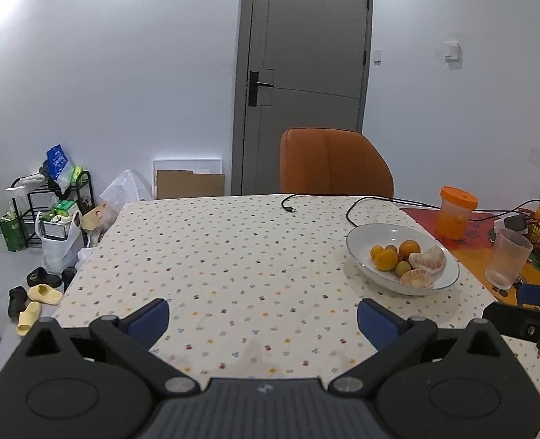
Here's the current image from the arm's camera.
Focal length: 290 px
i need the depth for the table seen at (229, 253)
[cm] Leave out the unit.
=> 47.7
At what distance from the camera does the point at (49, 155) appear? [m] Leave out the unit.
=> 1.384
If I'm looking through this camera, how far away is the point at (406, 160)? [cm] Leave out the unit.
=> 145.2
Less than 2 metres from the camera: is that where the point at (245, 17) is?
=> yes
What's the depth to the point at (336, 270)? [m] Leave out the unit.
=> 0.448
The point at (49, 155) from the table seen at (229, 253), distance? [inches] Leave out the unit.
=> 65.6
